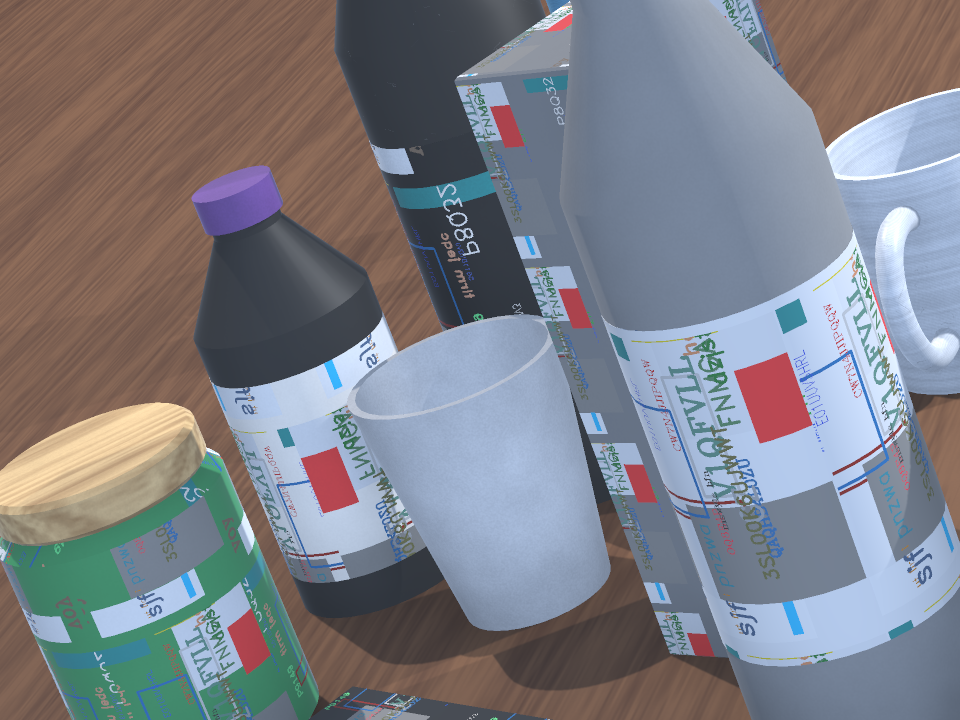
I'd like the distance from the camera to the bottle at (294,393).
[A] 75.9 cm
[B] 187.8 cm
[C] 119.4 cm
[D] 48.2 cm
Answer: C
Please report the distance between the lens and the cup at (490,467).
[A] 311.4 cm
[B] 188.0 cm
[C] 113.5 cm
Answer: C
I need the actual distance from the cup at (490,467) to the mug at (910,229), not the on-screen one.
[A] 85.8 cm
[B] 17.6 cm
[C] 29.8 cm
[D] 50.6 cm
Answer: B
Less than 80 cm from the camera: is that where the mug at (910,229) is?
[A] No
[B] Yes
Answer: A
